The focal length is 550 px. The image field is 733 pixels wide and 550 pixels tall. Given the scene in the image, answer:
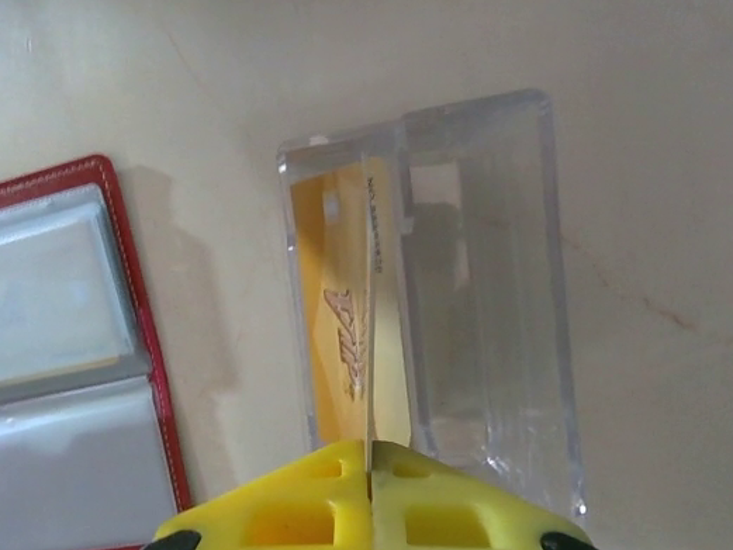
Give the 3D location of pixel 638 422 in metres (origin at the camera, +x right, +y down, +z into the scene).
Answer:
(0.085, 0.046, 0.173)

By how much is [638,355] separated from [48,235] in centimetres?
20.6

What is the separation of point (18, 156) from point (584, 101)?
205 mm

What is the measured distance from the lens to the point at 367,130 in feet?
0.598

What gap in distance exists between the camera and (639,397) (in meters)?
0.173

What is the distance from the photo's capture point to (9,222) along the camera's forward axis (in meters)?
0.204

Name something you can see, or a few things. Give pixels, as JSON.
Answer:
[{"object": "card", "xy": [345, 345]}]

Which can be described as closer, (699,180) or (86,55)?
(699,180)

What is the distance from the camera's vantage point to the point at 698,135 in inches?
6.43

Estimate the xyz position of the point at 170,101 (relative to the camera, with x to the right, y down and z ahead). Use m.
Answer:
(-0.070, -0.062, 0.196)

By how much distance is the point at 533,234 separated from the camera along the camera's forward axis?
0.175m

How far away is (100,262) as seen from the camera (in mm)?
197

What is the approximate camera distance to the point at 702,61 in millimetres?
161

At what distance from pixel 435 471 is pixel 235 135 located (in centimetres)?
14.8

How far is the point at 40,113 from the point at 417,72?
14.3cm

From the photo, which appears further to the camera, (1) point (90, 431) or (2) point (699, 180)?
(1) point (90, 431)

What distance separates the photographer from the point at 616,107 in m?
0.167
